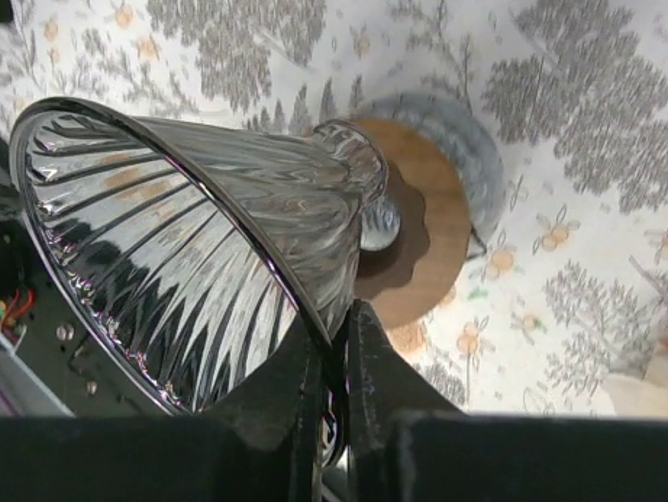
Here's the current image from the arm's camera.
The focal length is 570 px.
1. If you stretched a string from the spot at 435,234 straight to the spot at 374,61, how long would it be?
The distance separating the spot at 435,234 and the spot at 374,61 is roughly 14.7 cm.
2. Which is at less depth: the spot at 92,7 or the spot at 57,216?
For the spot at 92,7 versus the spot at 57,216, closer to the camera is the spot at 57,216.
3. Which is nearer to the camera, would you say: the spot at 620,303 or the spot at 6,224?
Comparing the spot at 620,303 with the spot at 6,224, the nearer to the camera is the spot at 620,303.
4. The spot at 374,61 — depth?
The spot at 374,61 has a depth from the camera of 34.5 cm.
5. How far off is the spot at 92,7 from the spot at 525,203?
Measured in 3D, the distance from the spot at 525,203 to the spot at 92,7 is 33.2 cm.
